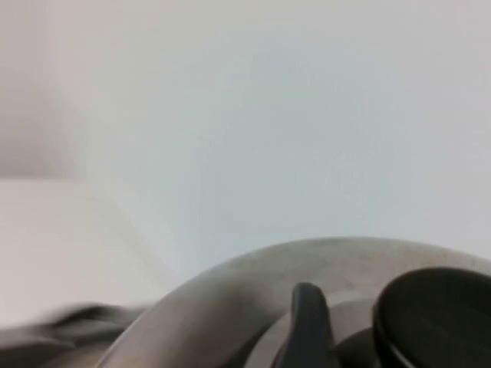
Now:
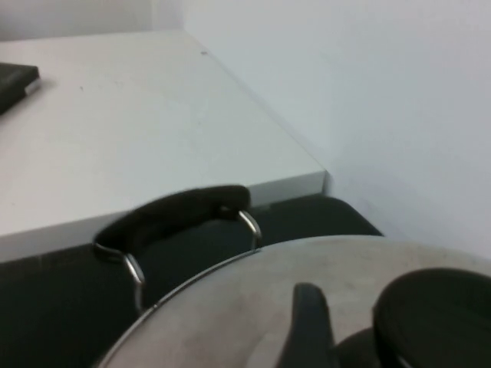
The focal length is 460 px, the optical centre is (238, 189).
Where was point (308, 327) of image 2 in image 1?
on the gripper
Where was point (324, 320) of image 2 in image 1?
on the gripper
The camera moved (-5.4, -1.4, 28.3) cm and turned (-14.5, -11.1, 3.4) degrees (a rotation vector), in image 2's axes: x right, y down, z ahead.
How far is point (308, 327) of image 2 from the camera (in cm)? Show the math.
Match in image 1: it moves with the camera, so can't triangulate
Depth by eye: about 9.3 cm
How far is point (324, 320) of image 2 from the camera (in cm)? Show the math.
Match in image 1: it moves with the camera, so can't triangulate
Depth by eye: about 9.7 cm
